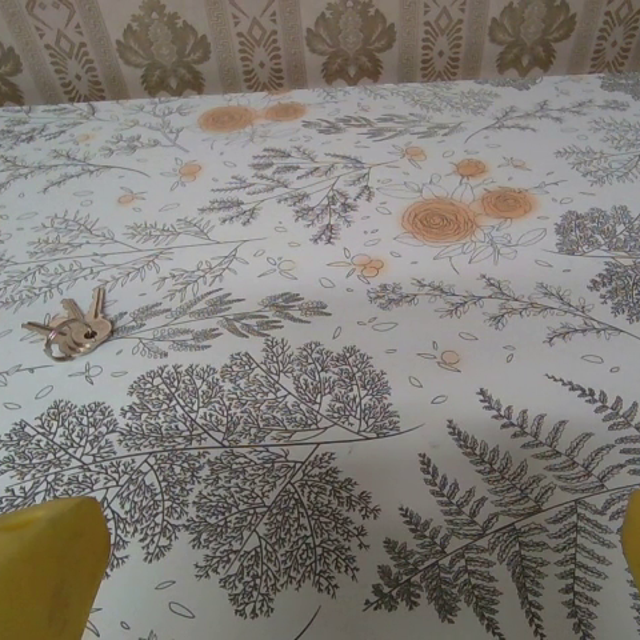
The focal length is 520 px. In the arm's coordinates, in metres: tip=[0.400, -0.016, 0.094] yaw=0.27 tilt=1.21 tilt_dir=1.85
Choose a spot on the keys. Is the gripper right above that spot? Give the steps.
Keys: at (74, 330)
Spot straight below the gripper: (373, 633)
Gap right in the image ≈ -0.128 m
Gap up in the image ≈ 0.116 m
Image right, in the arm's axes = (cos(yaw), sin(yaw)) = (cos(0.27), sin(0.27)) = (0.964, 0.267)
Image up, in the arm's axes = (-sin(yaw), cos(yaw)) = (-0.267, 0.964)
Move = gap right × image right + gap up × image up = -0.128 × (0.964, 0.267) + 0.116 × (-0.267, 0.964) = (-0.154, 0.078) m
New position = tip + move = (0.400, -0.016) + (-0.154, 0.078) = (0.246, 0.062) m
Length of the move = √((-0.154)² + 0.078²) = 0.173 m
Lined up (within 0.02 m)? 0.173 ≥ 0.02, so no
